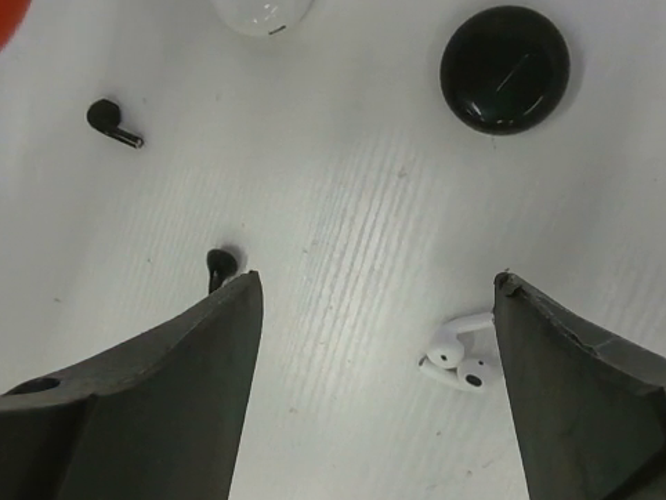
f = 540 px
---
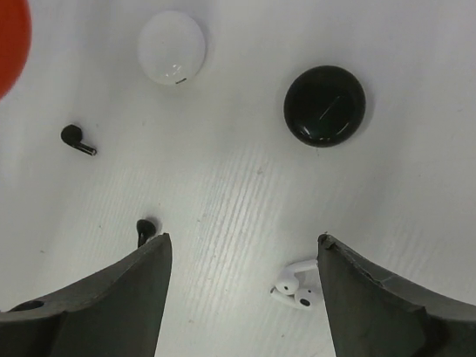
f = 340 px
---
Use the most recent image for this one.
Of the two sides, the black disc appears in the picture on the right.
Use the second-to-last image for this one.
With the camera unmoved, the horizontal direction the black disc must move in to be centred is left.
